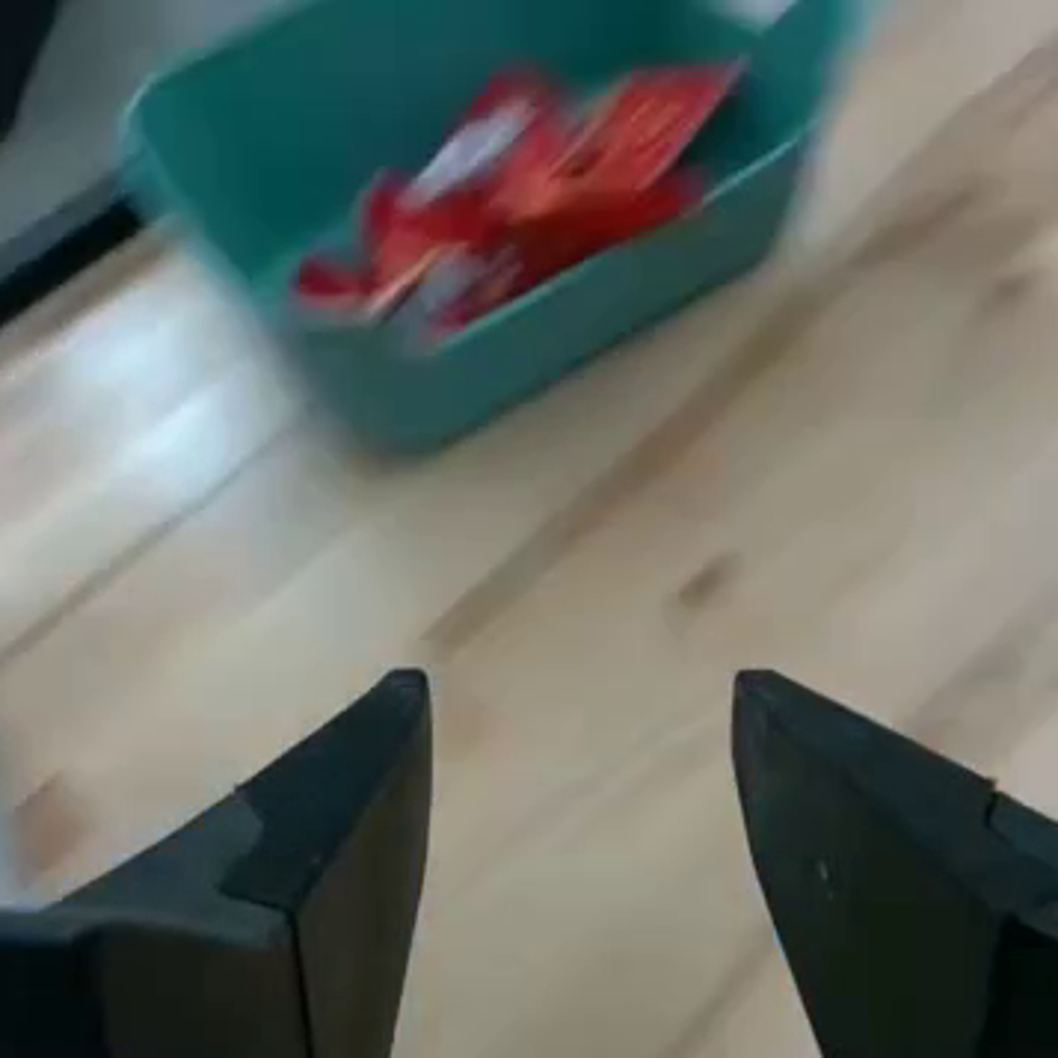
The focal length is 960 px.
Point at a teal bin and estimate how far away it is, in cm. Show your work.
Pixel: (327, 99)
Endpoints: (185, 225), (780, 225)
Apparent size = 780 - 185 = 595 px
True size ≈ 19.2 cm
Distance = focal length * true size / apparent size = 960 * 19.2 / 595 = 31.0 cm
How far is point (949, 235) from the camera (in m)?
0.32
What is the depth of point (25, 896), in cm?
25.1
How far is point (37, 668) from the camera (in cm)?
28.8
